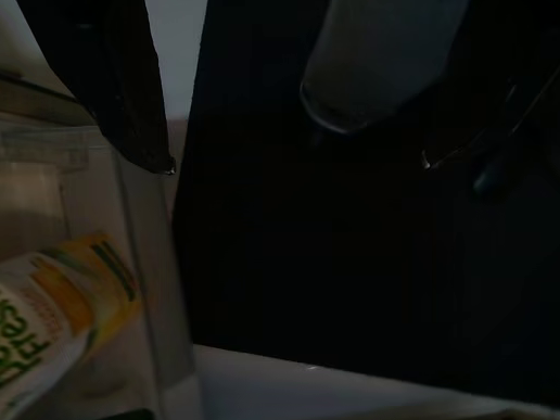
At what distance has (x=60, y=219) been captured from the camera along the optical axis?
346 millimetres

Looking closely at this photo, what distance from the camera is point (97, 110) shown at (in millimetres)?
83

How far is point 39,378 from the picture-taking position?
224mm

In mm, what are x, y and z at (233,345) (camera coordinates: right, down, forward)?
(-81, 237, 748)

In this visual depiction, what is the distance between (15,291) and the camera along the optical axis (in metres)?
0.224

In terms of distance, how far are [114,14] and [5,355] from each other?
207 mm

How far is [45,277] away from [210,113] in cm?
49.1

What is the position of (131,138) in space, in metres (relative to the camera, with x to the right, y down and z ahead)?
(-0.031, -0.015, 0.090)

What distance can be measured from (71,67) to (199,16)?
0.677 m

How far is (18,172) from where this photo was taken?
0.324 m

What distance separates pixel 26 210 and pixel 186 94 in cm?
42.4

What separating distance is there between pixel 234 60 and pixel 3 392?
1.927ft

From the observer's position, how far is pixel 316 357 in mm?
738

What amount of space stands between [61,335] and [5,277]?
4.4 centimetres

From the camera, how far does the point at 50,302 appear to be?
0.241m

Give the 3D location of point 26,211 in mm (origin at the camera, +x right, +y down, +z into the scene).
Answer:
(-191, 1, 321)

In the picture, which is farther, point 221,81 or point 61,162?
point 221,81

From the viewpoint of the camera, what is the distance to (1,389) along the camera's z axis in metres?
0.203

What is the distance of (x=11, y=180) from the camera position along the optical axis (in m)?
0.318
